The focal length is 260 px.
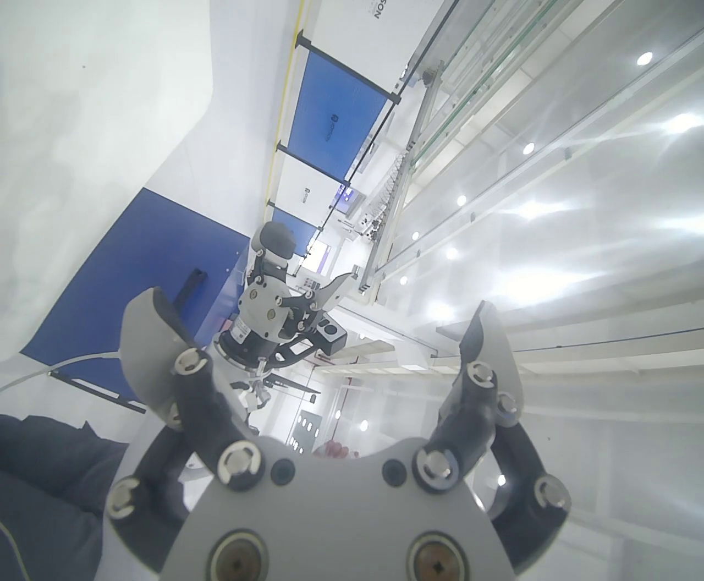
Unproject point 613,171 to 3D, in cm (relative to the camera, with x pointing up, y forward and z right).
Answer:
(163.8, 332.7, 374.0)

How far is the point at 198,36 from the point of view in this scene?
405 millimetres

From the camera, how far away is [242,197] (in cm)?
356.3

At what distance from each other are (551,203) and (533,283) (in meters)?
1.37

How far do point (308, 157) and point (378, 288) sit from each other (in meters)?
4.18

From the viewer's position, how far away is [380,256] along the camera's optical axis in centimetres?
700.4

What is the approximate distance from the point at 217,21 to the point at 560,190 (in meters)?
4.89

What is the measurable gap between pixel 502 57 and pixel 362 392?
26.373ft

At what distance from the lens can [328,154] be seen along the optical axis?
11.708 ft

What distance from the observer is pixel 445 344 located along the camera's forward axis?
662.0 centimetres

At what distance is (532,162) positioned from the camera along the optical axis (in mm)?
3922

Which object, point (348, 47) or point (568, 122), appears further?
point (568, 122)

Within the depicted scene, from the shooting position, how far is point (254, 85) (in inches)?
89.53

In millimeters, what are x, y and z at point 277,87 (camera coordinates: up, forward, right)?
(2193, 2767, -698)

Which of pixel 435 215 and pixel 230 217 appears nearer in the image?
pixel 230 217

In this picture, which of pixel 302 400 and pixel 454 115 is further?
pixel 302 400

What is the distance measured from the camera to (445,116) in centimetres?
491.7

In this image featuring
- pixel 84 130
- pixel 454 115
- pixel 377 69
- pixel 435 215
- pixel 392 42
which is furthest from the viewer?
pixel 435 215

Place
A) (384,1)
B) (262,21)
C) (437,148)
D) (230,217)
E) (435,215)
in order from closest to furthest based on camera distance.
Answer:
(262,21)
(384,1)
(230,217)
(437,148)
(435,215)

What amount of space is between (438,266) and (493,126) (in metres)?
2.91

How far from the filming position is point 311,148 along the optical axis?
11.744 feet

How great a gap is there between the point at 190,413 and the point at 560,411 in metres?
6.03

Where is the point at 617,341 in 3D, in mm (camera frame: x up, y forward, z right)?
(-745, 3543, 3988)
